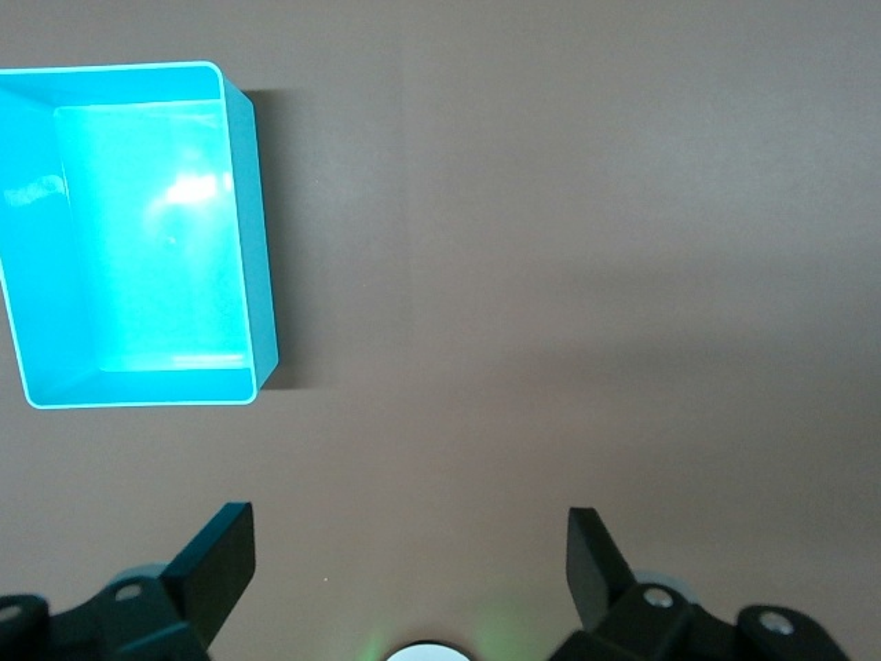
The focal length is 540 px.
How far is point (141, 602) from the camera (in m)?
0.105
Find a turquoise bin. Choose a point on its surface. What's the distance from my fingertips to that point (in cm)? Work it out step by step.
Where the fingertips would meet: at (411, 538), depth ≈ 16.4 cm
Turquoise bin: at (135, 265), depth ≈ 61.3 cm
Forward = object depth - fingertip depth = 61.3 - 16.4 = 44.9 cm
Right of the fingertips ≈ -34.8 cm
Down from the fingertips ≈ -14.5 cm
Distance = √(forward² + right² + down²) = √(44.9² + (-34.8)² + (-14.5)²) = 58.6 cm
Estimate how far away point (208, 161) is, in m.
0.586
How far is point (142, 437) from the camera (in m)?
0.658
